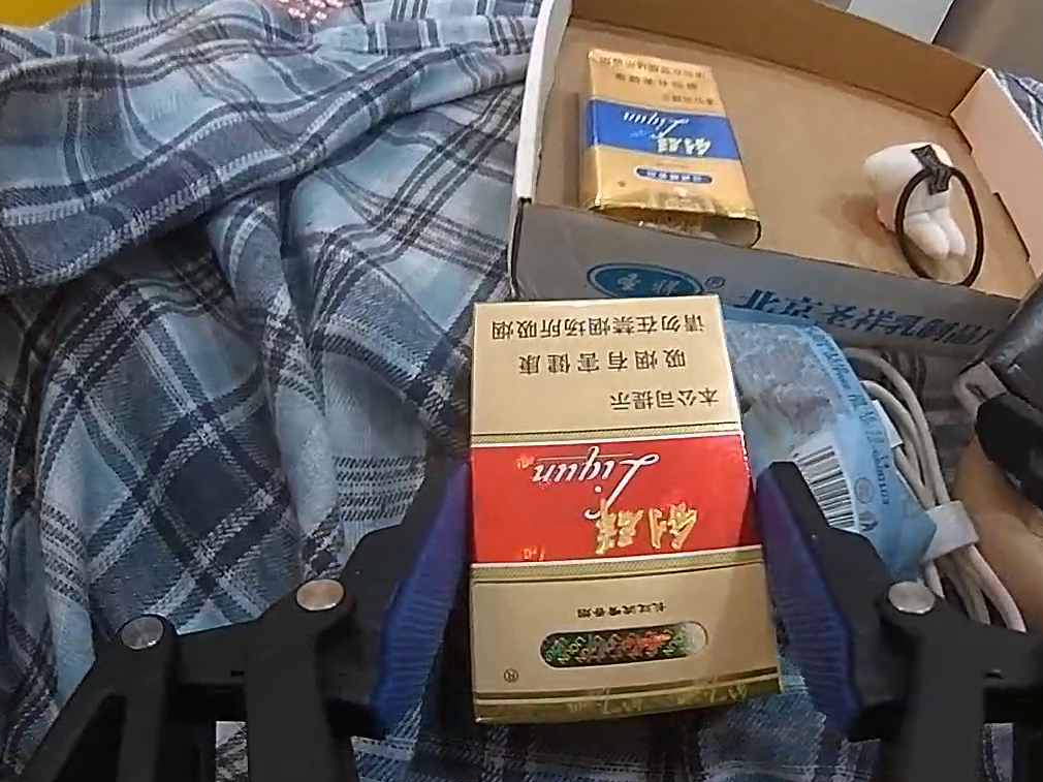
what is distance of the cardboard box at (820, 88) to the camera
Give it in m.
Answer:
approx. 0.294 m
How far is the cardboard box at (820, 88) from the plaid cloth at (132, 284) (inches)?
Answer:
approx. 11.8 in
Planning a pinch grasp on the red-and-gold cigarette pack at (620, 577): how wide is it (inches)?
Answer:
approx. 2.0 in
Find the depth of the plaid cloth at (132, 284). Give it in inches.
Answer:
approx. 5.1 in
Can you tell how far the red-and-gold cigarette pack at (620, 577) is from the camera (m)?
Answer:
approx. 0.105 m
